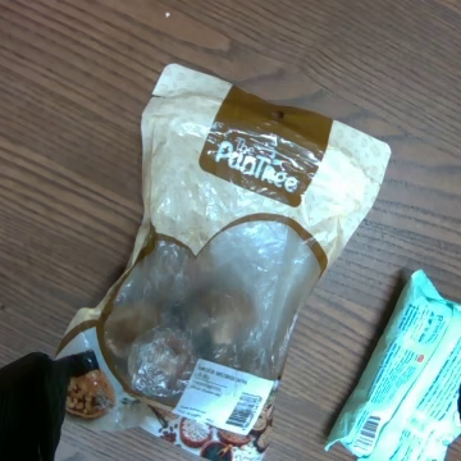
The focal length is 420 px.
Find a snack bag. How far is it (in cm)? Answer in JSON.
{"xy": [264, 173], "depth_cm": 25.3}
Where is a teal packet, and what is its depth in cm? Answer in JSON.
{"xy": [398, 424], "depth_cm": 26.3}
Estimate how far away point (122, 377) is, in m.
0.226
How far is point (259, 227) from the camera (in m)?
0.253
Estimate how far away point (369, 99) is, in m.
0.278
